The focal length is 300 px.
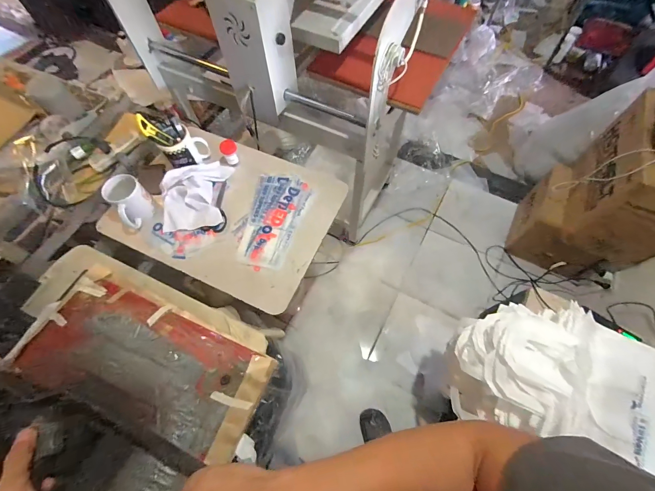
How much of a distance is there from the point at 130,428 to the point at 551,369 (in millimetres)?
829

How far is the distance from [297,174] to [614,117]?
1439 mm

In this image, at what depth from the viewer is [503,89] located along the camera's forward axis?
215.9cm

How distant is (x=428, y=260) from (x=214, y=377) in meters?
1.36

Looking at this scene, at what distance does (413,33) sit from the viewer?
78.8cm

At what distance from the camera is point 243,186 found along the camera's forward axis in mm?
841

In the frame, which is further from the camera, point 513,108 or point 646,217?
point 513,108

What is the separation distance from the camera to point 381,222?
166.5 centimetres

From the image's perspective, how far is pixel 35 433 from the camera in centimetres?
35.7

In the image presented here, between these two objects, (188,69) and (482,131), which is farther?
(482,131)

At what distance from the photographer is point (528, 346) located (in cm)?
72.1

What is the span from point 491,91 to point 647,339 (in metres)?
1.81

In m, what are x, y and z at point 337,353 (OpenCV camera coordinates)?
(0.045, 0.487, 1.370)

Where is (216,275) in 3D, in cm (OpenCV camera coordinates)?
(-26.4, 7.3, 72.8)

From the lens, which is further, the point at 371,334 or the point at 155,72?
the point at 371,334

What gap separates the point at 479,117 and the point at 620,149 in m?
1.07

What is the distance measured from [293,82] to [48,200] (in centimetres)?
76.6

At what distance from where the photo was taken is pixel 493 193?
1833 mm

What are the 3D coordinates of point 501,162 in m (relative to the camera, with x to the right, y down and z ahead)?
(1.100, -0.520, 1.915)

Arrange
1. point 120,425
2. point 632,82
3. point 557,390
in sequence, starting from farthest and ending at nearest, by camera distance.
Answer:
point 632,82
point 557,390
point 120,425

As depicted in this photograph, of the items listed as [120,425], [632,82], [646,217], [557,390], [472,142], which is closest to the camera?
[120,425]

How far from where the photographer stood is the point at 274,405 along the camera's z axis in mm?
1006

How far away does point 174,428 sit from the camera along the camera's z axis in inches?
17.53
